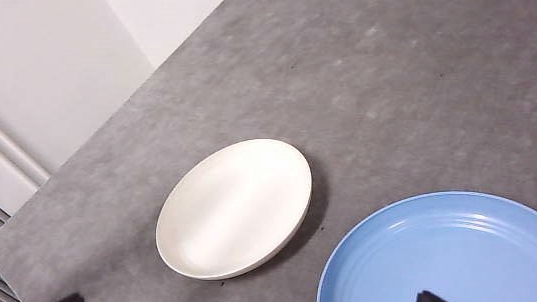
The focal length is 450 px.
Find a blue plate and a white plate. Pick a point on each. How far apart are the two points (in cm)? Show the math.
Blue plate: pixel (454, 262), depth ≈ 37.8 cm
White plate: pixel (234, 209), depth ≈ 54.0 cm
Offset in the image plane ≈ 19.3 cm
Depth offset = 54.0 - 37.8 = 16.2 cm
Distance = √(offset in the image plane² + depth offset²) = √(19.3² + 16.2²) = 25.2 cm
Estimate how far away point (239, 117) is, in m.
0.666
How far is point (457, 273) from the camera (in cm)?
37.2
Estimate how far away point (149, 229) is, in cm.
59.6
